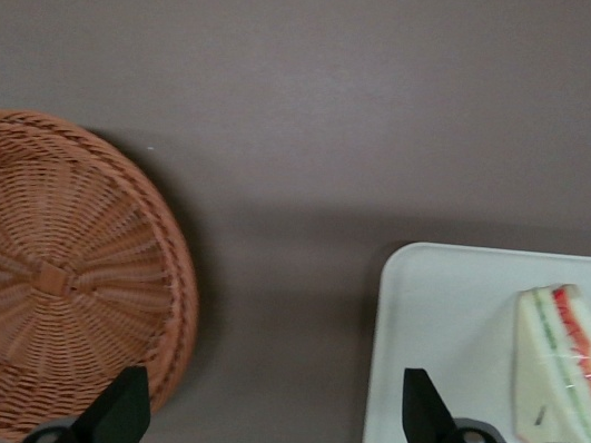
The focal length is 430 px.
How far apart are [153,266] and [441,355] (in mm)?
273

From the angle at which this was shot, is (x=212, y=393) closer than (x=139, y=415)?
No

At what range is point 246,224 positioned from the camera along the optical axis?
38.9cm

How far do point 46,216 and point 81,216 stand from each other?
34mm

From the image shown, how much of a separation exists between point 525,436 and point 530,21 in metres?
0.354

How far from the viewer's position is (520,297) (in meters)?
0.366

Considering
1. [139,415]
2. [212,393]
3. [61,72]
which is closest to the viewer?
[139,415]

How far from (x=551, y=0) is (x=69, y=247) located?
45.6cm

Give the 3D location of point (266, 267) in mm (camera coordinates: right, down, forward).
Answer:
(-26, 42, 393)

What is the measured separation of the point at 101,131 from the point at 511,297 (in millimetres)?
391

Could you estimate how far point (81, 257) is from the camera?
15.66 inches

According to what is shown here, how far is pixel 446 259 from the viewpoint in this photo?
37.1 cm

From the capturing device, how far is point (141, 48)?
1.236 ft

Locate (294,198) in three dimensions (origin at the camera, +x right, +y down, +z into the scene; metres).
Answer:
(-0.001, -0.020, 0.381)

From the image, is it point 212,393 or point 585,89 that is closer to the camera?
point 585,89

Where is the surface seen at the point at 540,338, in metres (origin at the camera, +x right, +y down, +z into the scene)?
(0.198, 0.095, 0.336)

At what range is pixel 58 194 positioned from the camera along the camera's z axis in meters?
0.391

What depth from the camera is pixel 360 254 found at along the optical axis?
0.382 meters

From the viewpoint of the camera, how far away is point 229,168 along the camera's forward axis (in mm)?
383

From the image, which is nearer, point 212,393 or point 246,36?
point 246,36

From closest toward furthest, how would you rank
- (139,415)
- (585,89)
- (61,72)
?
(139,415), (585,89), (61,72)

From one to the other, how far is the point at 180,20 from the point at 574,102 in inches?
13.07

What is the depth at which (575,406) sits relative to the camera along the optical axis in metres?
0.302
